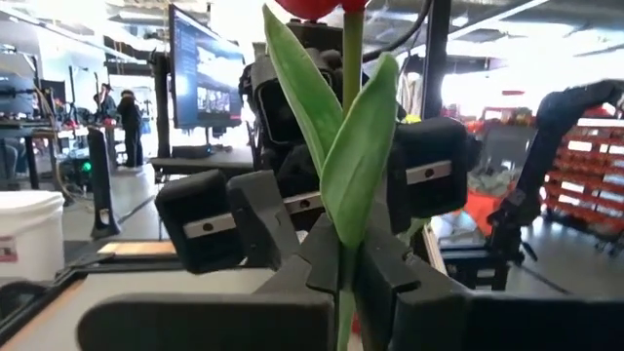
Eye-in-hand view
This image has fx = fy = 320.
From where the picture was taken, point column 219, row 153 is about 134.3 cm away.
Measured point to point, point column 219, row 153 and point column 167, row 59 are 40.5 cm apart.
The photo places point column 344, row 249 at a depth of 8.7 cm.
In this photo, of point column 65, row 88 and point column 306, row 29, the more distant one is point column 65, row 88.
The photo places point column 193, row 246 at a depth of 19.4 cm.
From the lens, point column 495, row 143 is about 338.6 cm away.
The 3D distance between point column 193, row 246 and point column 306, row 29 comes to 16.7 cm.
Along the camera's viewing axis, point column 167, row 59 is 116.1 cm out.
